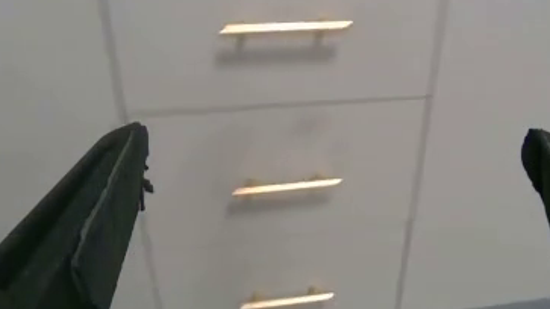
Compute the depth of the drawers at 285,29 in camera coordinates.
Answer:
I'd say 60.3 cm.
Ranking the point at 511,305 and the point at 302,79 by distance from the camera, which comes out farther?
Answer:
The point at 511,305, I'd say.
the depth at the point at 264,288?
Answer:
The camera is 85.4 cm from the point at 264,288.
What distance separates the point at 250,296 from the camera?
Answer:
Its depth is about 85.8 cm.
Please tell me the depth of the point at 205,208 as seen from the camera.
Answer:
Roughly 74.2 cm from the viewpoint.
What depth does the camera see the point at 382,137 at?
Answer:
It's 72.1 cm away.
